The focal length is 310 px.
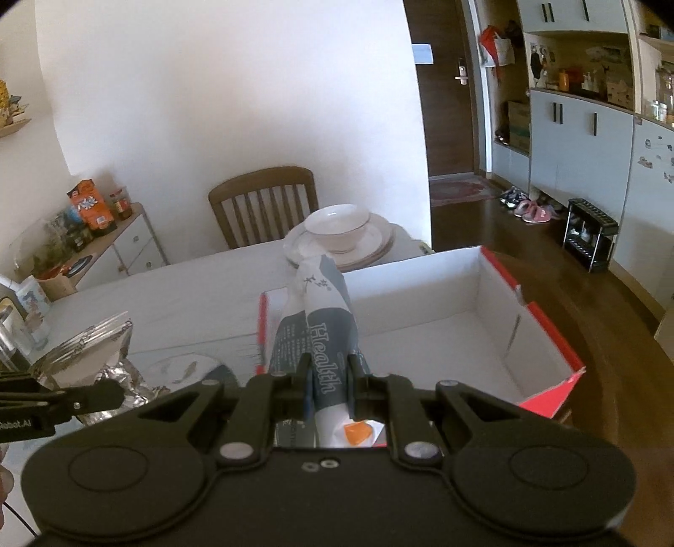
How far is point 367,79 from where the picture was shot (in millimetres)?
1014

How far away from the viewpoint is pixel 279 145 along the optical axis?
115.3cm

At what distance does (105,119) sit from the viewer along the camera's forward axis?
3.152ft

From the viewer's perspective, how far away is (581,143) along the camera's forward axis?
132.8 centimetres

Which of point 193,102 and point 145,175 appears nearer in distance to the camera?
point 193,102

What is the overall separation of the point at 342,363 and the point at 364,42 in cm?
125.6

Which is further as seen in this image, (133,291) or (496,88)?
(496,88)

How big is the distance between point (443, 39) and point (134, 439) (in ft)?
10.45

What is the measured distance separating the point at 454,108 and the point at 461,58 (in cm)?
53.5

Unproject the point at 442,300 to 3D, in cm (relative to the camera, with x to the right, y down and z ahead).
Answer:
(14.9, 1.8, 39.7)

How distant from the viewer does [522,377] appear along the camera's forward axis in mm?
290

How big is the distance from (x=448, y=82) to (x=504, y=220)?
1409 mm

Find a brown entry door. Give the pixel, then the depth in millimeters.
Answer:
(447, 84), 2300 millimeters

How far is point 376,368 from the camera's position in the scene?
37.5 centimetres

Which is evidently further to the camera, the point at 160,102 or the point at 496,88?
the point at 496,88

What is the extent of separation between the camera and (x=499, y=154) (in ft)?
7.92

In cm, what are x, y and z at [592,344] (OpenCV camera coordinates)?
(31.5, 7.0, 27.4)

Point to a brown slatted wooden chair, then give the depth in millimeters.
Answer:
(263, 204), 1262 millimeters

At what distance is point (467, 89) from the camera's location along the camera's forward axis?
91.31 inches
